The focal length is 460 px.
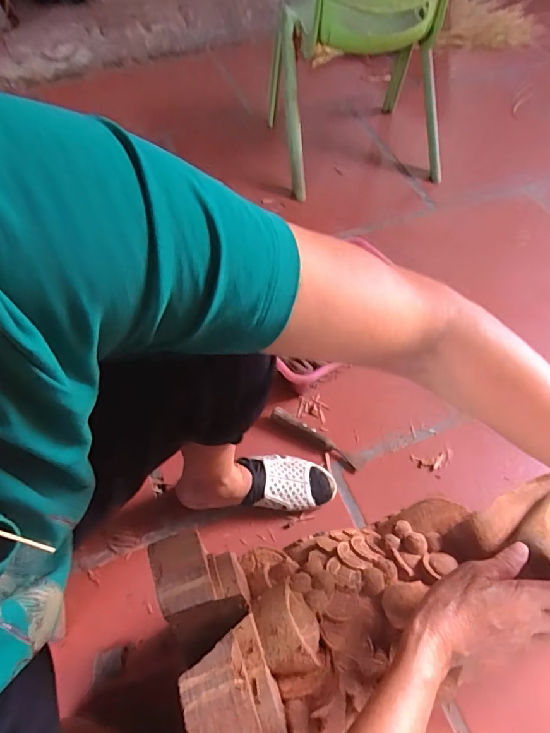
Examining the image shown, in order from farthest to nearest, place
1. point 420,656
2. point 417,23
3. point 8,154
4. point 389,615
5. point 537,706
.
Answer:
point 417,23 → point 537,706 → point 389,615 → point 420,656 → point 8,154

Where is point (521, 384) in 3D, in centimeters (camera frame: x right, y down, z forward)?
(16.6, 1.4, 29.5)

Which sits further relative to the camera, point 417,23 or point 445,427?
point 417,23

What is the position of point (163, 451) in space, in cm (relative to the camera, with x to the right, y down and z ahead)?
(-10.3, 8.3, 43.2)

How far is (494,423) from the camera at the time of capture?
32.0cm

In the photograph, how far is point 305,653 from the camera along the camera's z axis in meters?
0.324

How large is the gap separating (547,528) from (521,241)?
857mm

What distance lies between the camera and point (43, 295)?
176mm

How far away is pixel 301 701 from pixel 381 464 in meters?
0.451

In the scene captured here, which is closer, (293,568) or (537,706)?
(293,568)

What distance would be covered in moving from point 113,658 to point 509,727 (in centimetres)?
51.7

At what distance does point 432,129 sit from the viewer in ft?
3.907

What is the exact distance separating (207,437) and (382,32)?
941 millimetres

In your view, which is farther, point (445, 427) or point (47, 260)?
point (445, 427)

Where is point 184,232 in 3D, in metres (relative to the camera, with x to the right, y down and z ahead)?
(-0.036, -0.052, 0.201)

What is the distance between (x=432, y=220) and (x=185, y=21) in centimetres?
88.2

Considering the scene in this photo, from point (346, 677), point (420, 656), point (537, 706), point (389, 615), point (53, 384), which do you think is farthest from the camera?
point (537, 706)

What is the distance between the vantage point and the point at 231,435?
16.26 inches

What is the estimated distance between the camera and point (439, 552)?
40.8 centimetres

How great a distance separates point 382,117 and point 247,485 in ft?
3.922

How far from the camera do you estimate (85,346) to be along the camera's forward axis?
0.654 feet

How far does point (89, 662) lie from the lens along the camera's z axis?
1.832ft

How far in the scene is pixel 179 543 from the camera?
0.375 metres
